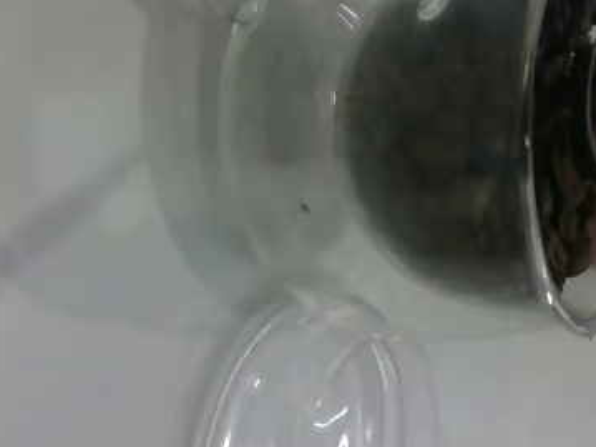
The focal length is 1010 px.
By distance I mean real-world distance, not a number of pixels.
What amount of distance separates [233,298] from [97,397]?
0.145 feet

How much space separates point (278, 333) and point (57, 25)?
0.09 m

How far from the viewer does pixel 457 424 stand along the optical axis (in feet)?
1.11

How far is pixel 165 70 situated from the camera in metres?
0.22

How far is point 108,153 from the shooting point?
206mm

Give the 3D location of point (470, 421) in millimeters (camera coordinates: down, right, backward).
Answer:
(68, 59, -347)

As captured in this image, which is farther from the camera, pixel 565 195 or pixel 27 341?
pixel 565 195

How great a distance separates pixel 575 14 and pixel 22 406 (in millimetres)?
134

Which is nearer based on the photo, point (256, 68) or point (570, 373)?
point (256, 68)

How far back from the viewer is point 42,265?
0.630 feet

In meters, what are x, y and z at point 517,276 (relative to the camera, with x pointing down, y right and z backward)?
(0.010, 0.043, -0.198)

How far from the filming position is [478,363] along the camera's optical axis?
0.35m

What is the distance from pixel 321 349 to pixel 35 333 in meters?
0.09

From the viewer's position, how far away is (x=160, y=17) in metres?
0.22

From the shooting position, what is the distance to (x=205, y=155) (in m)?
0.23

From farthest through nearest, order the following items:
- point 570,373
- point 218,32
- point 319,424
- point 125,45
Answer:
point 570,373 > point 319,424 > point 218,32 > point 125,45

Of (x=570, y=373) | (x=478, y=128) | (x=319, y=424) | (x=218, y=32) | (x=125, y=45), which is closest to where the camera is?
(x=478, y=128)

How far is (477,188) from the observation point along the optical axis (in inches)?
7.51

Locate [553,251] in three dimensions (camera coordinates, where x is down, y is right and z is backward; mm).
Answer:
(6, 53, -210)

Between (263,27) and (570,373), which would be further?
(570,373)

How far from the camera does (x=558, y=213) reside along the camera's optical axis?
21.3cm

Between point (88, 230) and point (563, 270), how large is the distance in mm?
99

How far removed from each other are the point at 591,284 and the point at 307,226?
0.07 m
